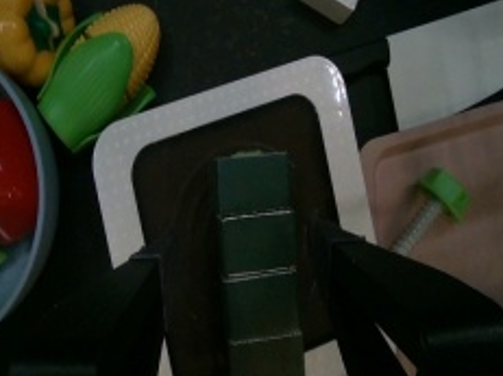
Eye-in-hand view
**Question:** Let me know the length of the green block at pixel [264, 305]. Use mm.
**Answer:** 35 mm

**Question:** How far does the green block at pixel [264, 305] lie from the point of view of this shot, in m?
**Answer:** 0.169 m

